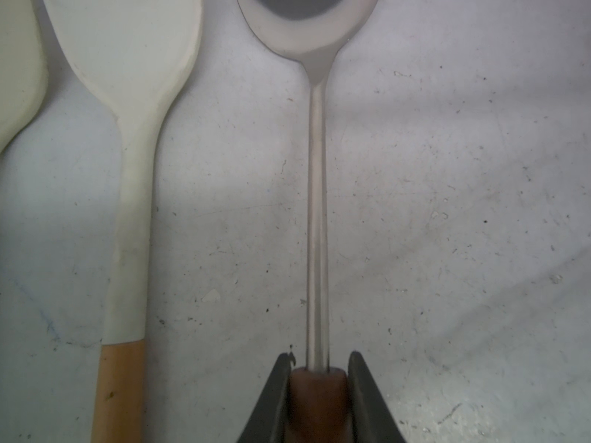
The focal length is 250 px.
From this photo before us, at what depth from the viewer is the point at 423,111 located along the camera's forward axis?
0.446ft

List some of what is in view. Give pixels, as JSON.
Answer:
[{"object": "steel spatula", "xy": [317, 192]}]

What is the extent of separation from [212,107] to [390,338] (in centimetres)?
15.1

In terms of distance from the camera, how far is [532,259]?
4.62 inches

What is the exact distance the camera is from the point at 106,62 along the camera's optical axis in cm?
14.0

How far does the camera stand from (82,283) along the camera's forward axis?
13.5cm

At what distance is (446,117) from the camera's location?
0.134 m

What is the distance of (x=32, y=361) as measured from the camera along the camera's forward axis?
0.130m

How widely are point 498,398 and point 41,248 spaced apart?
0.238 m

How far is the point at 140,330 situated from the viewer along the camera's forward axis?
0.121 metres

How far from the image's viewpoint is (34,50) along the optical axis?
145 mm

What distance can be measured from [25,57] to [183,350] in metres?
0.168

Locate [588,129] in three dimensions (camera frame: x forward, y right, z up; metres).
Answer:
(0.126, 0.162, 0.048)

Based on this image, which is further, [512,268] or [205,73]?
[205,73]

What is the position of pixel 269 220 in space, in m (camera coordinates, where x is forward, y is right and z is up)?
(0.133, -0.013, 0.000)

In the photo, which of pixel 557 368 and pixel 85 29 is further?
pixel 85 29

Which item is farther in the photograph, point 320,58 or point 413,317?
point 320,58

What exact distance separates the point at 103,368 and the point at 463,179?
19.2 cm
